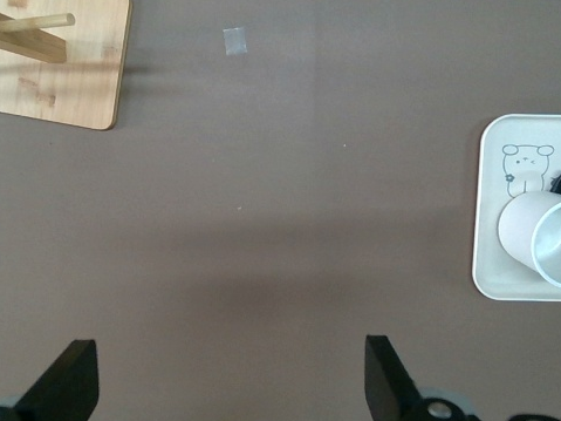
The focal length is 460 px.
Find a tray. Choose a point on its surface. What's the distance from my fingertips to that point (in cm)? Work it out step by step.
Where the fingertips would meet: pixel (234, 347), depth ~ 16.4 cm
Tray: pixel (559, 142), depth ~ 52.3 cm
Ahead = object depth - fingertip depth = 52.3 - 16.4 = 35.9 cm
Right of the fingertips ~ 35.5 cm
Down from the fingertips ~ -10.1 cm
Total distance = sqrt(ahead**2 + right**2 + down**2) = sqrt(35.9**2 + 35.5**2 + (-10.1)**2) = 51.5 cm
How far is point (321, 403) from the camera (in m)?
0.564
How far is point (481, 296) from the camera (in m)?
0.545
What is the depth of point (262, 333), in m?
0.557
